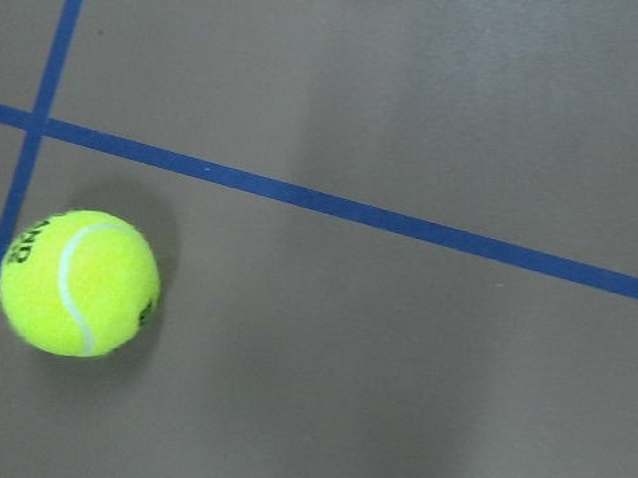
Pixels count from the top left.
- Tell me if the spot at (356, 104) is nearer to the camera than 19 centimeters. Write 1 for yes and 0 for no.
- 0
